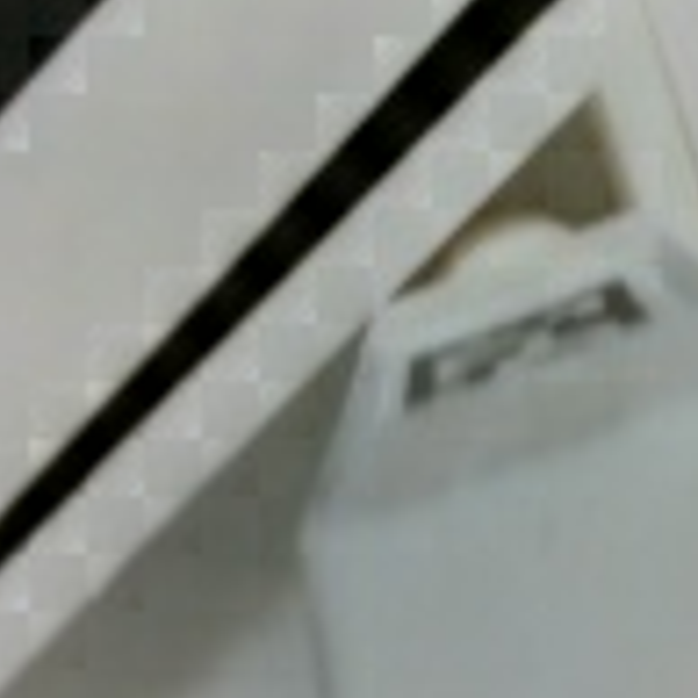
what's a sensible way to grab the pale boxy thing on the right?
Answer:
hold it gently by its sides
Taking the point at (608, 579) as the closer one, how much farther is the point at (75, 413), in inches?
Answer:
2.4
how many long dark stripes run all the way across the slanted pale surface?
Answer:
just one
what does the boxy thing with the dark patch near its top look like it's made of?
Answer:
probably plastic
